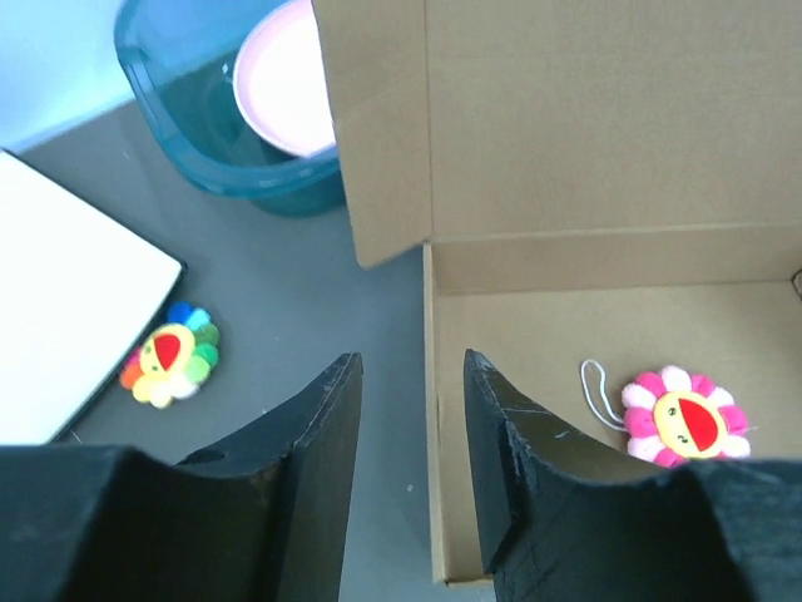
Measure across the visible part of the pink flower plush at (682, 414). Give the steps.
Real span ≈ 6.7 cm
Edge pixels: (624, 422), (738, 407)
Span in pixels = √((738 - 624)² + (422 - 407)²) = 115 px
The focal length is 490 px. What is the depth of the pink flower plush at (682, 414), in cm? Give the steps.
Distance = focal length × real span / span in pixels = 490 × 6.7 / 115 = 28.5 cm
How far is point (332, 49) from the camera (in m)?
0.17
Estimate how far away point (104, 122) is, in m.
0.43
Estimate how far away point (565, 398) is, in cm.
31.3
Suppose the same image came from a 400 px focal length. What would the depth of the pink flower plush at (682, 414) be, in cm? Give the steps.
Distance = focal length × real span / span in pixels = 400 × 6.7 / 115 = 23.3 cm
